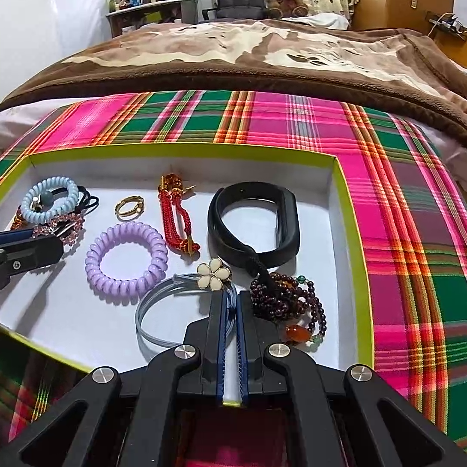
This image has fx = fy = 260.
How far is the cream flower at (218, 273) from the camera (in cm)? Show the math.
Real size ≈ 1.5 cm
Opposite edges: (200, 274), (230, 273)
Apparent size = √((230 − 200)² + (274 − 273)²) = 30 px
Distance = focal length × real size / apparent size = 260 × 1.5 / 30 = 13.0 cm
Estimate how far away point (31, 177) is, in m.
0.205
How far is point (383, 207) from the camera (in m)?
0.177
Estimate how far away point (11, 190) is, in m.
0.184
